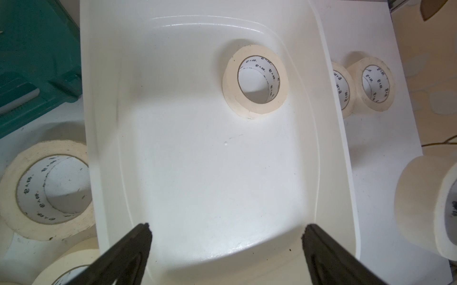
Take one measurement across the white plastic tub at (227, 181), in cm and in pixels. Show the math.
Actual span: about 33.9 cm
Opposite edges: (87, 146), (344, 134)
Apparent span = sqrt((344 - 87)^2 + (146 - 134)^2) = 257 px
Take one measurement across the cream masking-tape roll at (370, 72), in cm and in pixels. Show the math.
Actual span: about 11.4 cm
Opposite edges: (368, 57), (375, 112)
Apparent span = sqrt((375 - 368)^2 + (112 - 57)^2) = 55 px
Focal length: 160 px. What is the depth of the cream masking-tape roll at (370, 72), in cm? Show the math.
Distance from the camera = focal length * actual span / apparent span = 160 * 11.4 / 55 = 33.2 cm
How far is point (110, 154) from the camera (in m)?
0.182
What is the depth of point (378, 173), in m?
0.368
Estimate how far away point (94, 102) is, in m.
0.168
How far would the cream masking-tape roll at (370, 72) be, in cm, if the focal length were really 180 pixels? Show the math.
Distance from the camera = focal length * actual span / apparent span = 180 * 11.4 / 55 = 37.3 cm
